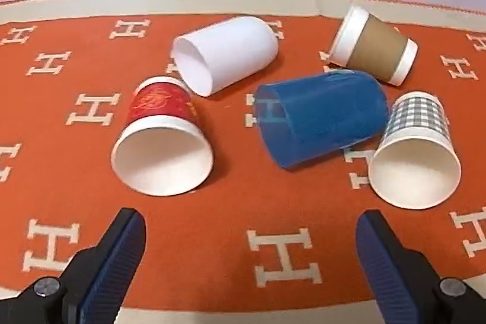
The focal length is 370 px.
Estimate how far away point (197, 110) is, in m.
0.351
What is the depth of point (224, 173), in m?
0.300
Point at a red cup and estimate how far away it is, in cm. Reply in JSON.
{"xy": [162, 130], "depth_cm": 24.6}
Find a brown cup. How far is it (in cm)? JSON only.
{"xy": [376, 47], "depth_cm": 36.4}
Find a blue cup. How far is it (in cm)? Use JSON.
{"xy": [324, 118], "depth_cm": 28.0}
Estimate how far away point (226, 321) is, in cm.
21.1
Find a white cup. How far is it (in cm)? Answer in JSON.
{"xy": [226, 54], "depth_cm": 34.1}
